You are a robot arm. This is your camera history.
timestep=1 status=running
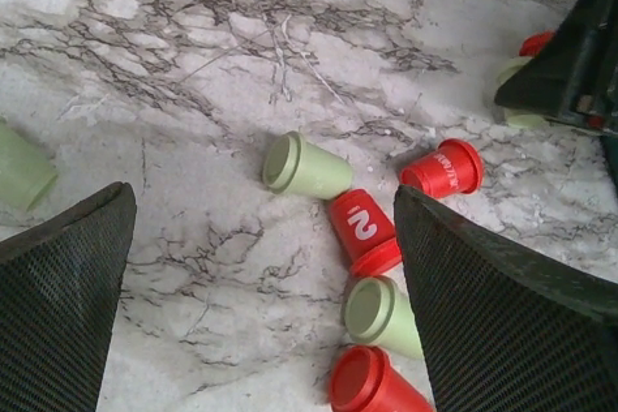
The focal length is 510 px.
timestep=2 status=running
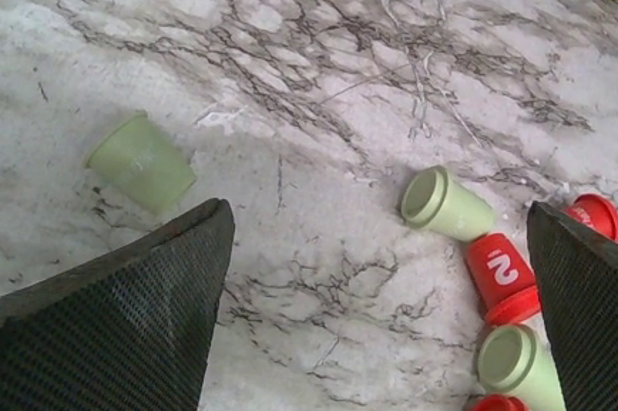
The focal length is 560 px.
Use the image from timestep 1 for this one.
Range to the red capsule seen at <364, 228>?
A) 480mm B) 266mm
B
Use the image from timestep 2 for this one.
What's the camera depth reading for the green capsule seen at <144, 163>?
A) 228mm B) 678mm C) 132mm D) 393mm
A
